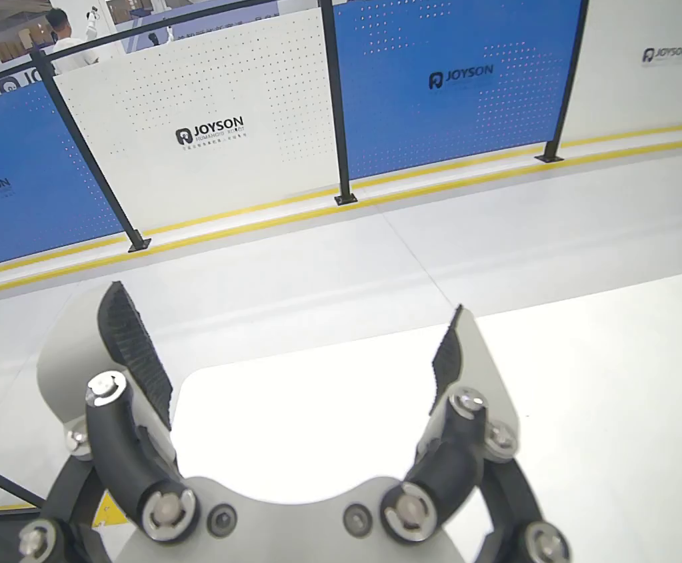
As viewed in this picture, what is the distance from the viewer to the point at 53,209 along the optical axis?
1.73 metres

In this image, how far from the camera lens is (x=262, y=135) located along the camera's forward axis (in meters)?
1.82

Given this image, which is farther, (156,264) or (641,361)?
(156,264)

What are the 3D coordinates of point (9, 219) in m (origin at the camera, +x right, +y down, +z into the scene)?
(-2.064, -0.403, 1.677)

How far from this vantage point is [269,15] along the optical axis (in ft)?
5.00

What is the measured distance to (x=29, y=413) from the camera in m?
1.08

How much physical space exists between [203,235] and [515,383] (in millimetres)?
1952

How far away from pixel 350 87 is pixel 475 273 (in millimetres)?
1200

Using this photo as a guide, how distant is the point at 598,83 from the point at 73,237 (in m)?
3.50

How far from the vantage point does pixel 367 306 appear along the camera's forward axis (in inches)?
55.16

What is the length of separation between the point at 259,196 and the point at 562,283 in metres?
1.68

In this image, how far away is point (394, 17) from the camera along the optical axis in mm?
1645

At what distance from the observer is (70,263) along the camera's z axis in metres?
1.88

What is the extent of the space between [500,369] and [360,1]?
6.163ft

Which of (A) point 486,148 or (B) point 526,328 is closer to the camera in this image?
(B) point 526,328

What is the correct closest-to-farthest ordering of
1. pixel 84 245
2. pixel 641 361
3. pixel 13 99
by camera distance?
pixel 641 361 < pixel 13 99 < pixel 84 245

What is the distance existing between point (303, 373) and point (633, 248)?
1756 millimetres

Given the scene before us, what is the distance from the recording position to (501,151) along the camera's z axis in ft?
7.39

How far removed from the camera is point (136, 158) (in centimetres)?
170.9

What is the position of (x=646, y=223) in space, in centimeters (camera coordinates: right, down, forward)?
(148.2, -28.0, 163.9)

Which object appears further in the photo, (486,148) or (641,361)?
(486,148)

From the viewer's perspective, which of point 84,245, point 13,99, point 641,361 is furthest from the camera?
point 84,245

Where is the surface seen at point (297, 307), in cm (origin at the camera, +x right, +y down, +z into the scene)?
(-19.7, 11.7, 143.7)
